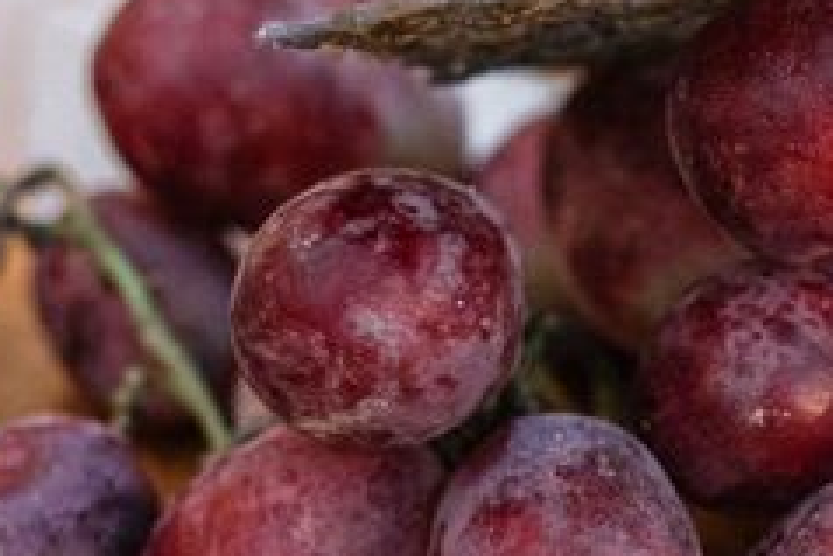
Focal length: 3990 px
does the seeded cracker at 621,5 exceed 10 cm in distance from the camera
Yes
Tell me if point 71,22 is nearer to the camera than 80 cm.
Yes
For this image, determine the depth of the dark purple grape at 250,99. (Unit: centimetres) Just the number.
31.8
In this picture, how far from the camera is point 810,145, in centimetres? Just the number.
28.5
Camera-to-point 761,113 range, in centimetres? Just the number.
28.6
